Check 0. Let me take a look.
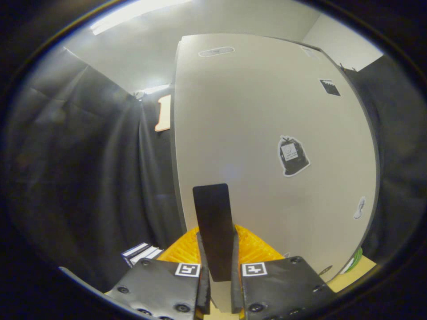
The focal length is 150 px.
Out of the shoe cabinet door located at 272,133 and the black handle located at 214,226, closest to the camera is the black handle.
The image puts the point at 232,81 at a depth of 6.9 inches.
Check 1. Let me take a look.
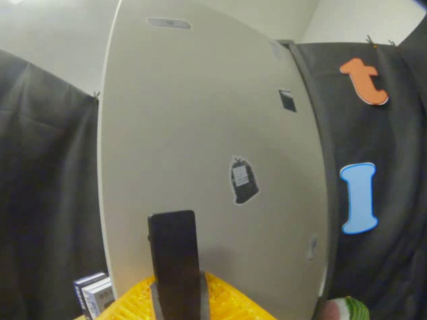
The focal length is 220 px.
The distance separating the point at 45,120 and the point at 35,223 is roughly 18.5 inches.
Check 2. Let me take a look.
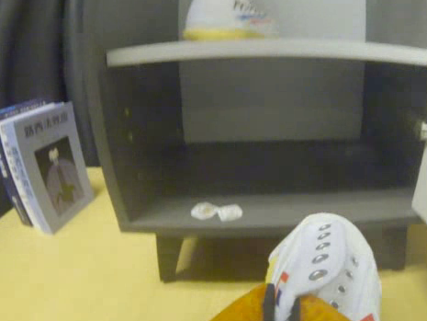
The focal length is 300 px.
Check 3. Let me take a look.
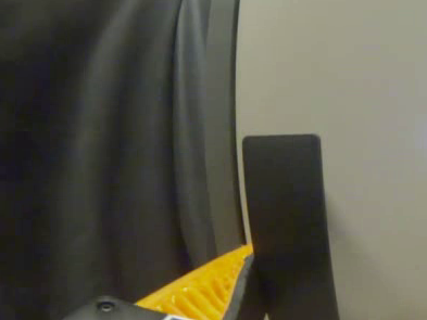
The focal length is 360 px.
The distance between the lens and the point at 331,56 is 6.3 inches.
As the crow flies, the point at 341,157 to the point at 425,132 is 1.6 inches.
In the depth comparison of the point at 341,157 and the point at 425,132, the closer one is the point at 425,132.
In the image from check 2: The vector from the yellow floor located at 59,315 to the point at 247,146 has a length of 17.4 inches.
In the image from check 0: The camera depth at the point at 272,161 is 6.2 inches.
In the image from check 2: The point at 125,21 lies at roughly 11.4 inches from the camera.
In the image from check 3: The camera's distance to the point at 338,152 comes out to 6.3 inches.
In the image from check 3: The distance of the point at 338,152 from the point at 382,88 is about 1.6 inches.
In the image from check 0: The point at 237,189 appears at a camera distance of 6.2 inches.
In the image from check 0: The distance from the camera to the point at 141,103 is 36.2 inches.
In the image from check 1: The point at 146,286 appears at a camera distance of 4.3 inches.
